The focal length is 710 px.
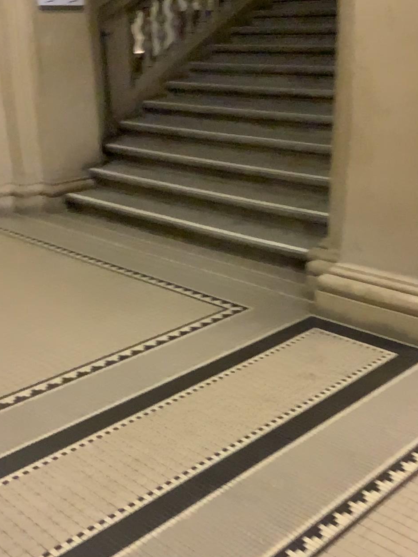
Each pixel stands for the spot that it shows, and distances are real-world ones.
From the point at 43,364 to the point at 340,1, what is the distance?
218 centimetres

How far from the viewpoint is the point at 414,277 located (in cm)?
348

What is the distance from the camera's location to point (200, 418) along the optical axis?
2827mm

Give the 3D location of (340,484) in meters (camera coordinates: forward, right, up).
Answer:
(2.35, 0.44, -0.70)

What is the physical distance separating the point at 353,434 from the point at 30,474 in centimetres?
120

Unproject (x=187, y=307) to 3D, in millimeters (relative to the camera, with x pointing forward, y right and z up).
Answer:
(3987, -122, -166)

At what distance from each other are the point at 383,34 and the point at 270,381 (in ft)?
5.37

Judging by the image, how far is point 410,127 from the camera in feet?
10.8

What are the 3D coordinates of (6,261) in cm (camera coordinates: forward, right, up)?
(487, -137, 12)

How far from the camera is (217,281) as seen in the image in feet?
14.5

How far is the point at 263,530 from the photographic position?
2.14m

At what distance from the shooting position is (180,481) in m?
2.42

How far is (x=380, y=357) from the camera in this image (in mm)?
3302

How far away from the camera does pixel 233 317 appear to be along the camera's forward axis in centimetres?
383

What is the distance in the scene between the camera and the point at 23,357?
3398mm
